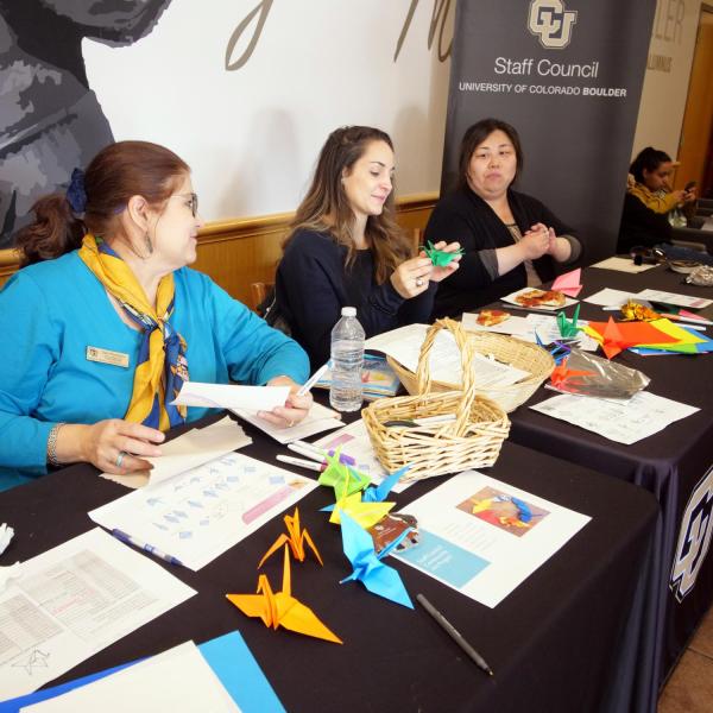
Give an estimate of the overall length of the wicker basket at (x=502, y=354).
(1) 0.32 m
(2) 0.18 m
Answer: (1)
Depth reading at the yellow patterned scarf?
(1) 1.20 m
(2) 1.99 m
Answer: (2)
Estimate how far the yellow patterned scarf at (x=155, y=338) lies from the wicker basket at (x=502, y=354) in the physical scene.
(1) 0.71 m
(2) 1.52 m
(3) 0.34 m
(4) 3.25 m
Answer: (1)
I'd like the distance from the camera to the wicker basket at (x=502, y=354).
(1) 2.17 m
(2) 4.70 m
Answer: (1)
